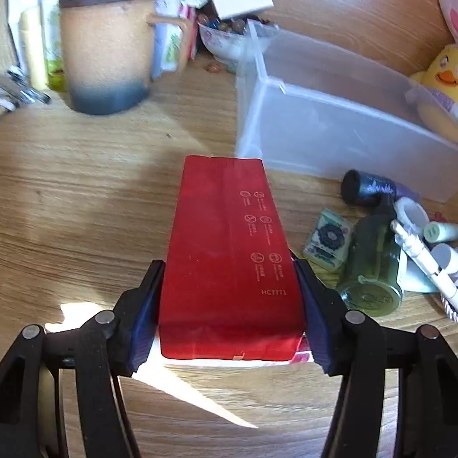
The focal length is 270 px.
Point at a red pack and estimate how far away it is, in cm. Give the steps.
Pixel: (231, 248)
Edges: (167, 257), (290, 259)
Size in the image = √((290 - 167)² + (259 - 257)²) = 123 px
Physical size ≈ 5.1 cm
Distance from the camera = focal length · physical size / size in the image = 270 · 5.1 / 123 = 11.2 cm
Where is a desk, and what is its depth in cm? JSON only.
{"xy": [58, 221], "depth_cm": 14.5}
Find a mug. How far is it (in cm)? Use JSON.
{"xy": [106, 53], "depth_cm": 16.8}
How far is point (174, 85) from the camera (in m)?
0.270
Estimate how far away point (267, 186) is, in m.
0.150
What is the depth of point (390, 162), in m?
0.192
